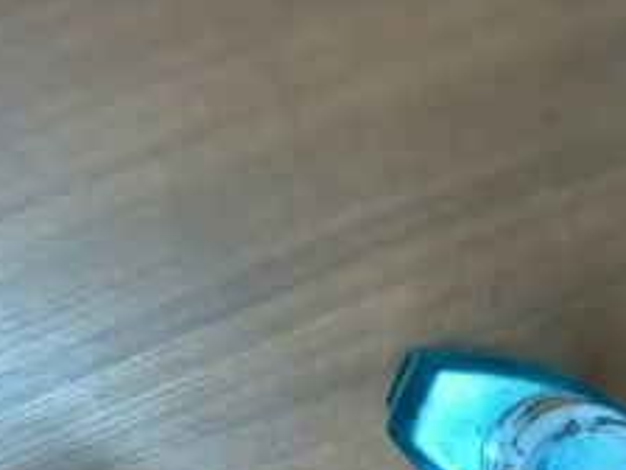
how far apart the spot at x=610, y=222 and the spot at x=317, y=82
In centimeters, please. 12.3
How far is it from the spot at x=51, y=1 over to the spot at x=529, y=351 in centimeters? 22.7
So which is further, the spot at x=602, y=437 or the spot at x=188, y=325? spot at x=188, y=325
What's the depth to the spot at x=610, y=222 in centimeters? 33.8
The spot at x=602, y=437 from the spot at x=9, y=110, distance in centimeters? 27.8
In this picture, how far from the camera is the spot at x=317, y=82 in centimeters? 35.6
Depth estimate for the spot at x=51, y=1, please. In centimeters, please. 37.0
